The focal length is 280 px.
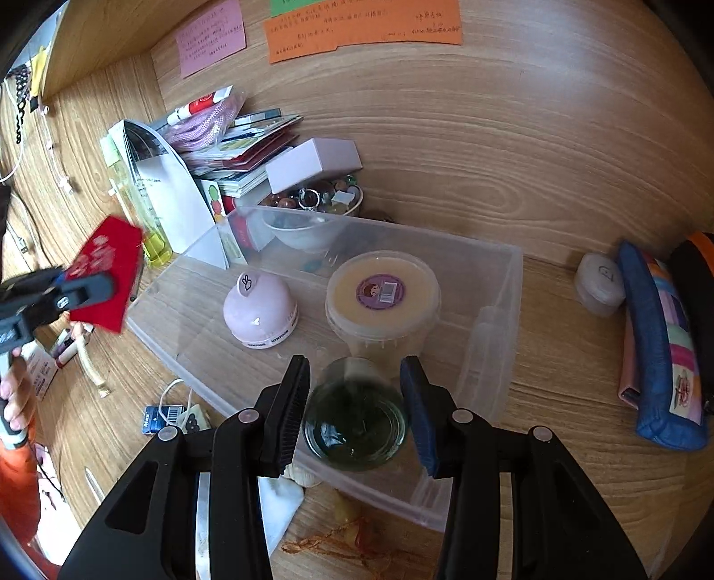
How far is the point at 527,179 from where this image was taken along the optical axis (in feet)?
0.674

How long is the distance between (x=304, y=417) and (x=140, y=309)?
7.13 inches

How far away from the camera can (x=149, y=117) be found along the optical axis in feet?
0.956

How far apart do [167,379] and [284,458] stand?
208 mm

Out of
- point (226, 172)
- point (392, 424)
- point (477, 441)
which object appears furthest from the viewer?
point (226, 172)

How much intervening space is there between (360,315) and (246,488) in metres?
0.109

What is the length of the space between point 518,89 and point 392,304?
0.214m

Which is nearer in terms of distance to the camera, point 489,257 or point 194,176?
point 489,257

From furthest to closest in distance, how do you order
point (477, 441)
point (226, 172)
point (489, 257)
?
point (226, 172) > point (489, 257) > point (477, 441)

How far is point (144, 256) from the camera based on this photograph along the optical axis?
35.3 cm

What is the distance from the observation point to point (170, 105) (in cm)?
30.4

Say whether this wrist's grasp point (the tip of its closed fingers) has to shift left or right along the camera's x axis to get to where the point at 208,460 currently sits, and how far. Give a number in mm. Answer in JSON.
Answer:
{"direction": "left", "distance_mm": 43}

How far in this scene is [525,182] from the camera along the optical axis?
20.8cm

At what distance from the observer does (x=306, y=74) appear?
22.0 cm

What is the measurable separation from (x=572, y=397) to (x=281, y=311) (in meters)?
0.237

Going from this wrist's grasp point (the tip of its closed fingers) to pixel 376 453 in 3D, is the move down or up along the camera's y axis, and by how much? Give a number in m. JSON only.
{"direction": "down", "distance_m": 0.020}

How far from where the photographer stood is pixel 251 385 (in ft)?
0.647

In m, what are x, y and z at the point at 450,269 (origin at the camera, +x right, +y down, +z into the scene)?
(0.070, -0.020, 0.189)

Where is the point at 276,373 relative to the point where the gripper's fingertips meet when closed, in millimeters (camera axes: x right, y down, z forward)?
(-60, 23, 73)

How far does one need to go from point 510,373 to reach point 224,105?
0.330 m

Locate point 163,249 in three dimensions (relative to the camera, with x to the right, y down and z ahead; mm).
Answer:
(-280, -70, 334)

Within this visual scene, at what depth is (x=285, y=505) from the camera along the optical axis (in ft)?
0.420

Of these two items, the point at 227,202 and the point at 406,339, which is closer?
the point at 406,339

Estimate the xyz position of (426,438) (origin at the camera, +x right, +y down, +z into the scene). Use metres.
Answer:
(0.022, 0.042, 0.072)

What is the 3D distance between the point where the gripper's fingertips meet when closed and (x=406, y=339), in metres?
0.032

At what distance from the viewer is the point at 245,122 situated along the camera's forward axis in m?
0.237

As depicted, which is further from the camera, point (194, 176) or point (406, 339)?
point (194, 176)
